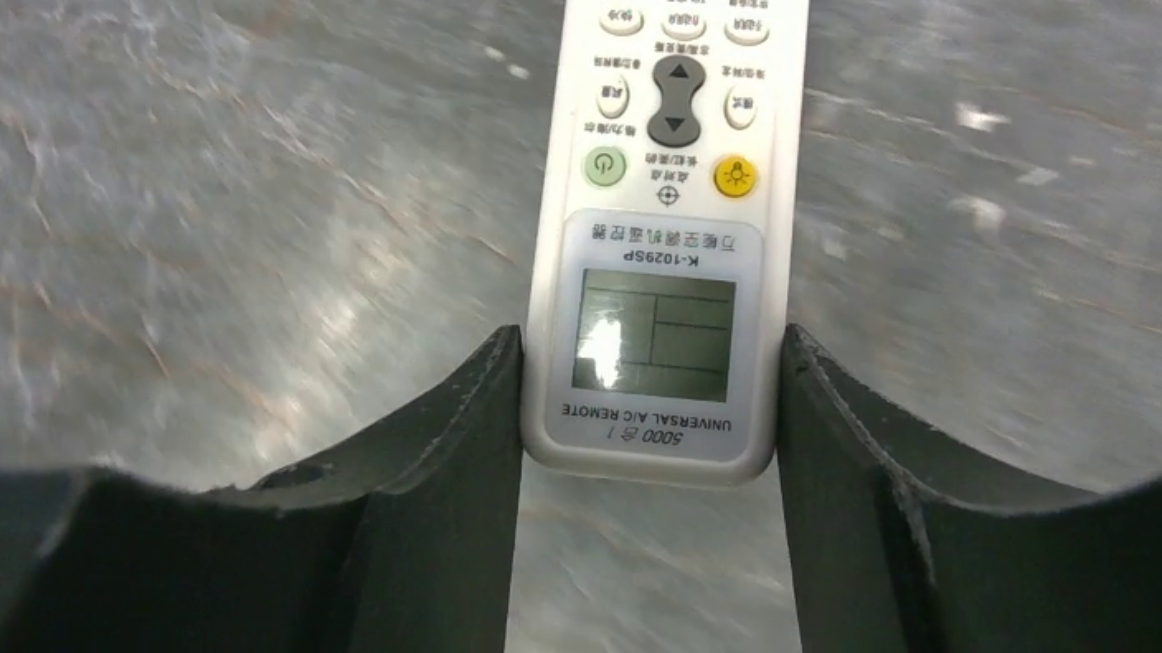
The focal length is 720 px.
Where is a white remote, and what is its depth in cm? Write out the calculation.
Position in the image: (662, 253)
Edges: (549, 155), (794, 178)
Size in the image = √((794 - 549)² + (178 - 155)²) = 246 px
True size ≈ 4.7 cm
Depth = focal length × true size / size in the image = 720 × 4.7 / 246 = 13.8 cm
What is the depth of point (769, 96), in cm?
13.7
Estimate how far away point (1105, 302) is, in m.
0.189
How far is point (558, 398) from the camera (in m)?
0.131
